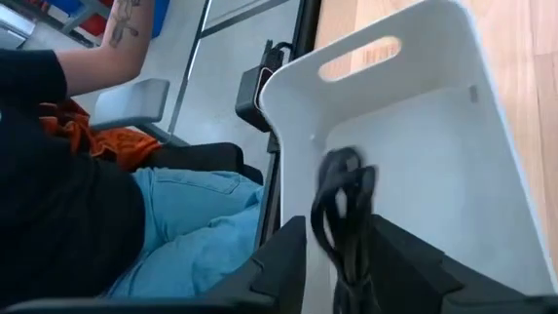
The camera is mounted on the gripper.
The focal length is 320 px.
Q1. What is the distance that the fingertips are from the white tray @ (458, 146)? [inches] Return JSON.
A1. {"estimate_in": 5.7}

